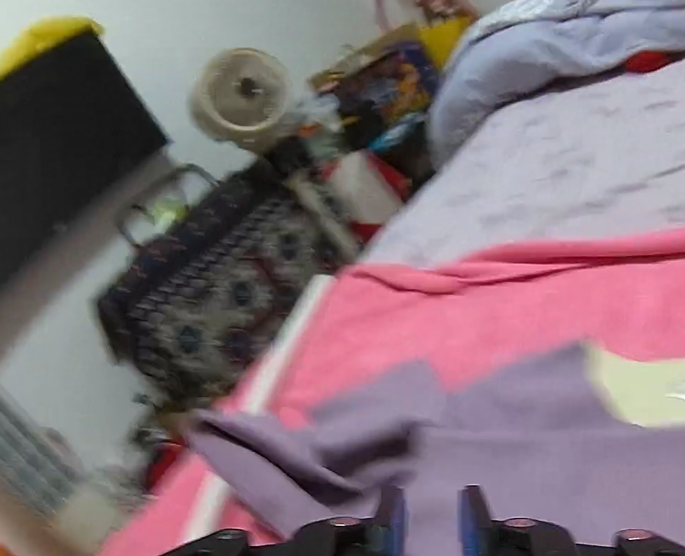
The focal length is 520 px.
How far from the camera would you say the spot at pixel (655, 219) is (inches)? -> Approximately 14 inches.
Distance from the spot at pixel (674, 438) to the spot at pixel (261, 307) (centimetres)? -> Approximately 133 centimetres.
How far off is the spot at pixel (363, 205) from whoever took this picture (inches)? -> Approximately 68 inches.
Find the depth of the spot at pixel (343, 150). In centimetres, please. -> Approximately 181 centimetres.
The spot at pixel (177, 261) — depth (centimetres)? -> Approximately 134 centimetres.
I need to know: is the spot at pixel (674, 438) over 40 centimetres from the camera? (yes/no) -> No.
